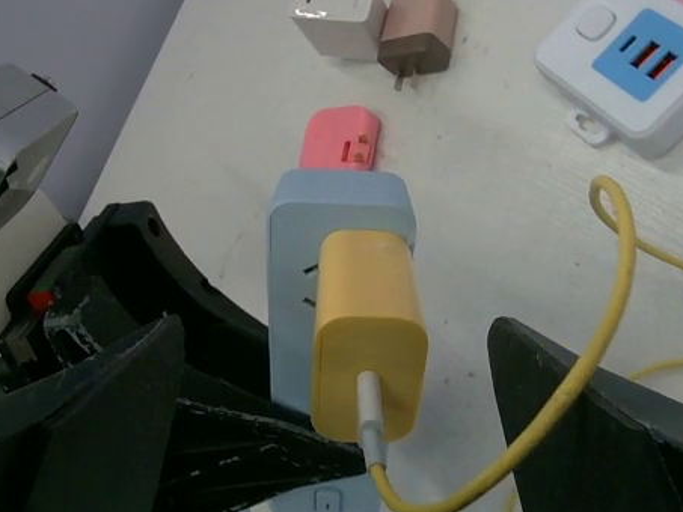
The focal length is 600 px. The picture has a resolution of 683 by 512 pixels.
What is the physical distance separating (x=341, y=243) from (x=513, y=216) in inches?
7.33

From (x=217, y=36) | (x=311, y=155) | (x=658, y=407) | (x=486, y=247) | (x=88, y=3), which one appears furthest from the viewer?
(x=88, y=3)

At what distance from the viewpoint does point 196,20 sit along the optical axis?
58.5cm

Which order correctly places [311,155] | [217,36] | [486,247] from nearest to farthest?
[486,247] < [311,155] < [217,36]

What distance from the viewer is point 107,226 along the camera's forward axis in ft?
0.685

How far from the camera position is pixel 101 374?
0.337ft

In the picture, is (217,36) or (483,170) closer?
(483,170)

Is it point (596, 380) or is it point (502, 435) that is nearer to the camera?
point (596, 380)

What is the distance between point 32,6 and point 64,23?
0.031 metres

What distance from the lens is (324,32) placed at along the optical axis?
381mm

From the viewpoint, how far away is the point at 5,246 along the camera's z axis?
0.178 m

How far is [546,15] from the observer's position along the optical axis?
0.334 meters

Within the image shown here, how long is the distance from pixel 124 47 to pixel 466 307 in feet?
1.638

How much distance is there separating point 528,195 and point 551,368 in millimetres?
229

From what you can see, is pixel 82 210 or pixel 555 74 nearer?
pixel 555 74

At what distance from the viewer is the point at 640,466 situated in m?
0.071

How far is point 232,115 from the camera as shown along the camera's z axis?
1.677ft

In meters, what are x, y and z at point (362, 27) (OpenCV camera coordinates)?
(0.013, -0.139, 0.361)

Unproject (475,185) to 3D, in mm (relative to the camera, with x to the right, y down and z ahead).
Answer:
(77, -40, 341)

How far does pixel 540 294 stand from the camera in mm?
304

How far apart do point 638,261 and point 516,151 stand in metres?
0.089

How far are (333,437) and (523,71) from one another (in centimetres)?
26.1

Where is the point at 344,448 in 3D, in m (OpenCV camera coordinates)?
(0.001, 0.069, 0.212)
